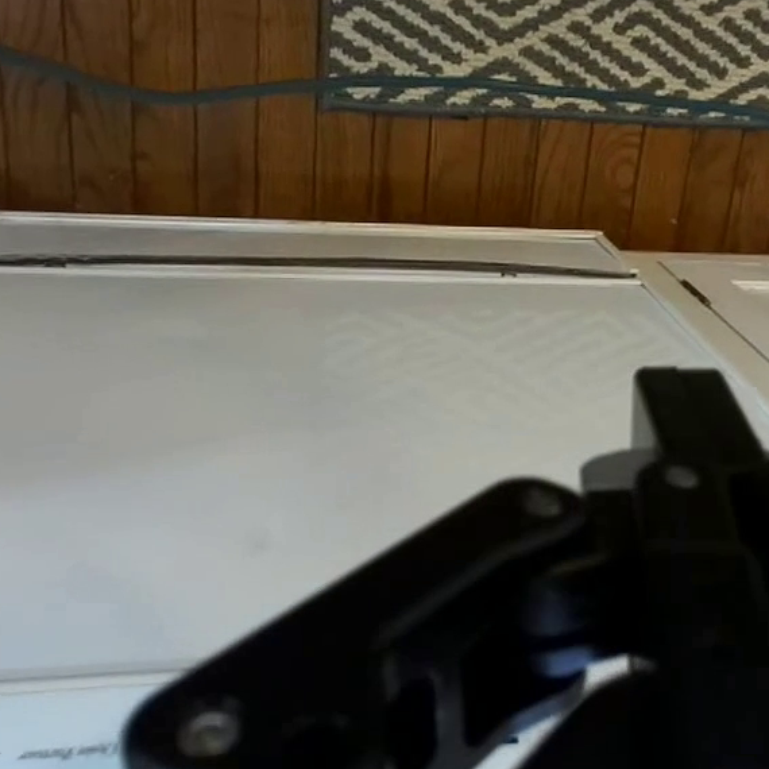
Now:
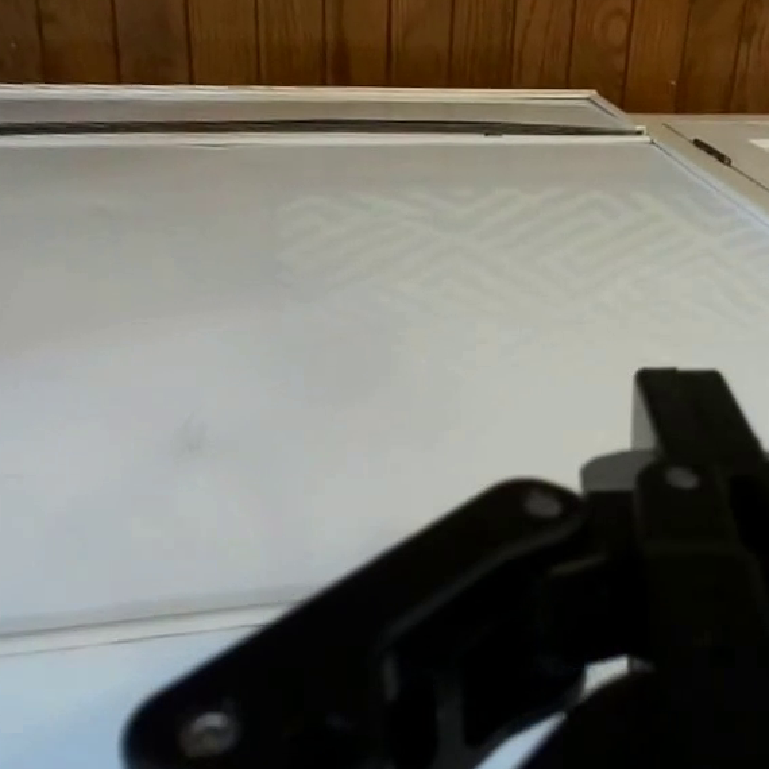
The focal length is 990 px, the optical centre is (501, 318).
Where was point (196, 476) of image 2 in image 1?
[259, 568]
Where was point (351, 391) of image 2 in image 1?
[374, 505]
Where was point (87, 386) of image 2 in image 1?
[180, 493]
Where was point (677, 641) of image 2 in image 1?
on the gripper
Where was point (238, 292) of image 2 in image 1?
[292, 417]
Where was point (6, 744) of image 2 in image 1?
hidden
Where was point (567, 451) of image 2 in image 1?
hidden
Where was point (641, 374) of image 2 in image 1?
on the gripper
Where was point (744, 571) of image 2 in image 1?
on the gripper
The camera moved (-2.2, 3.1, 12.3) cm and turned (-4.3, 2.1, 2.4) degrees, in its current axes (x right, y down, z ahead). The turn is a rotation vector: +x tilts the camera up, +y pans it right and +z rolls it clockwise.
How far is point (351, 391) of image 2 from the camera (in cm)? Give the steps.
Same point in image 1: (374, 505)
Lens distortion: small
Corrected for the turn = (374, 505) rotated by (4.3, -2.1, -2.4) degrees = (345, 436)
Shift in y = 436 − 391 = 45 px
Pixels from centre = 436 − 318 = 118 px
Depth = (focal length × move down − pixels from centre × move ahead) ÷ shift = (990 × 3.1 − 118 × 12.3) ÷ 45 = (3069 − 1451.4) ÷ 45 = 1617.6 ÷ 45 = 35.9 cm
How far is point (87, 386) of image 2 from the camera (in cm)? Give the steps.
Same point in image 1: (180, 493)
Lens distortion: small
Corrected for the turn = (180, 493) rotated by (4.3, -2.1, -2.4) degrees = (149, 433)
Shift in x = 149 − 87 = 62 px
Pixels from centre = 149 − 501 = -352 px
Depth = (focal length × move right − pixels from centre × move ahead) ÷ shift = (990 × (-2.2) − (-352) × 12.3) ÷ 62 = (-2178 − (-4329.6)) ÷ 62 = 2151.6 ÷ 62 = 34.7 cm
